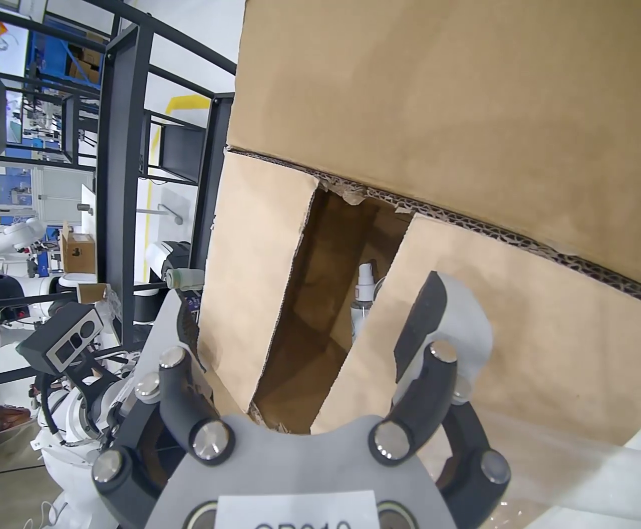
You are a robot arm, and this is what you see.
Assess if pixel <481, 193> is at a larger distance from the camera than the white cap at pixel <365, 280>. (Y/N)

N

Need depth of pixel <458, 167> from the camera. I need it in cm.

~9.7 cm

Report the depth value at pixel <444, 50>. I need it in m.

~0.090 m

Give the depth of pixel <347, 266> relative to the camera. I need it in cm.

~32.2 cm

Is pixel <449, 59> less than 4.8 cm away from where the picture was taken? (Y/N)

N

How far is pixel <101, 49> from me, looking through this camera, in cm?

~55.6 cm

